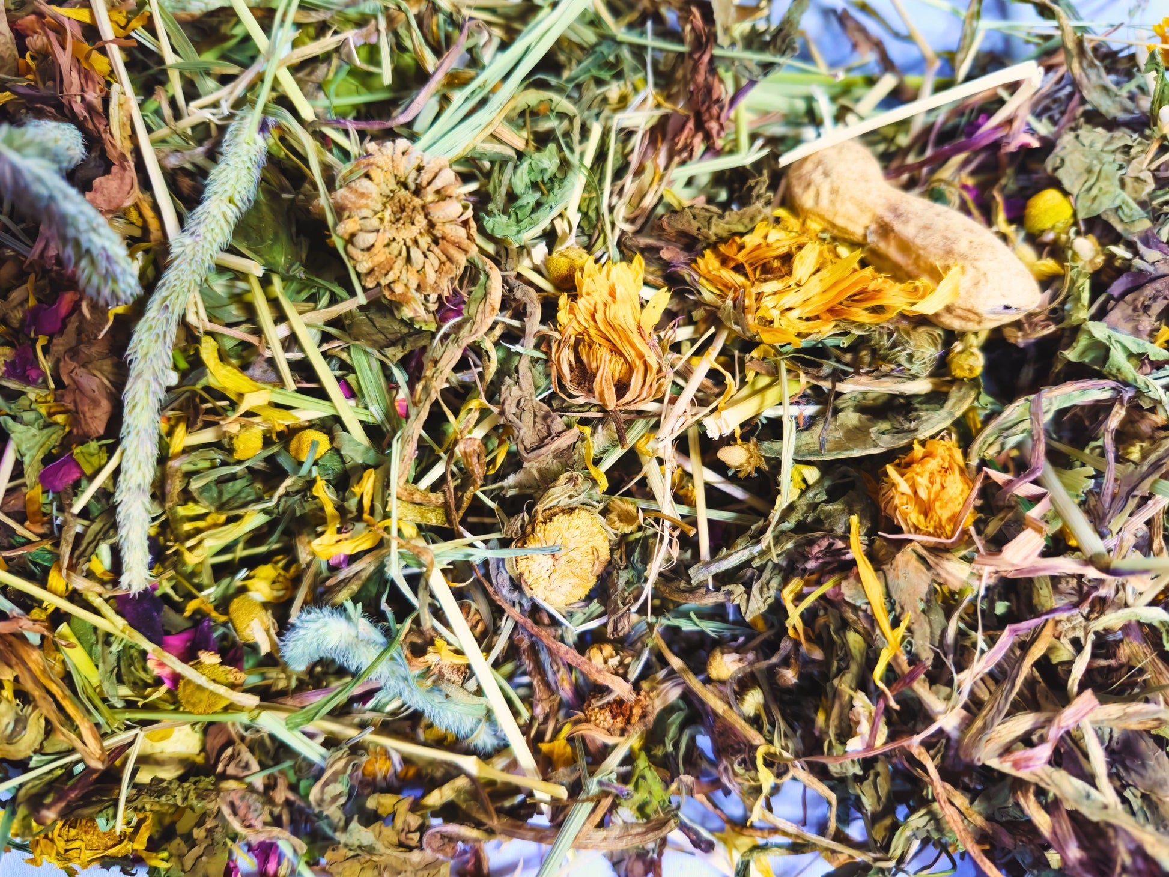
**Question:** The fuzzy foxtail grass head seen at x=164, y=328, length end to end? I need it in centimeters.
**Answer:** 6.9 cm

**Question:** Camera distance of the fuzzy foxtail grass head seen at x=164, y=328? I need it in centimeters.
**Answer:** 11.3 cm

